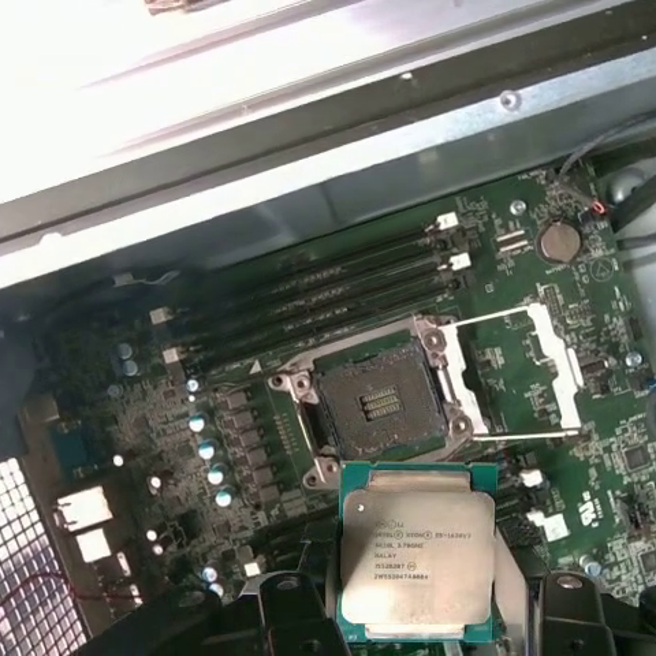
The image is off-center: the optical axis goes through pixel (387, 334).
1. Give the cpu's coordinates in the camera frame, in cm, with axes x right, y down, z forward.
(0.8, 6.0, 14.7)
2. Give the 3D coordinates of the socket relative to the camera origin, in cm, with the axis convention x right, y down, z forward.
(-0.6, 3.5, 28.3)
